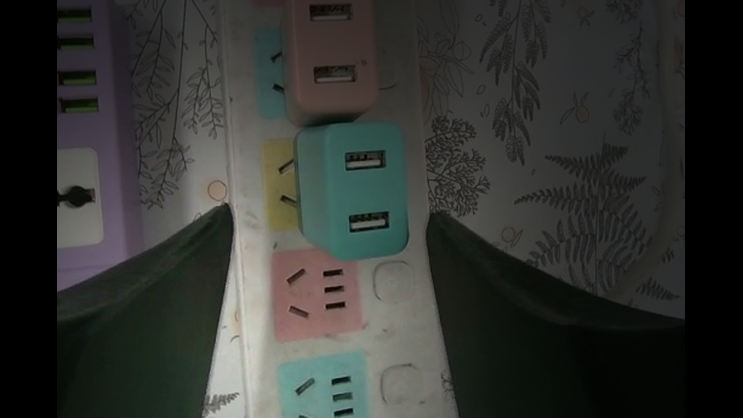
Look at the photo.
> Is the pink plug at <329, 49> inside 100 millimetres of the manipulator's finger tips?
yes
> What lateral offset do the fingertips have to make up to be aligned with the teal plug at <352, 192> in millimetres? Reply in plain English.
7 millimetres right or so.
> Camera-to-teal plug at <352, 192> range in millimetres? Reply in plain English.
About 138 millimetres.
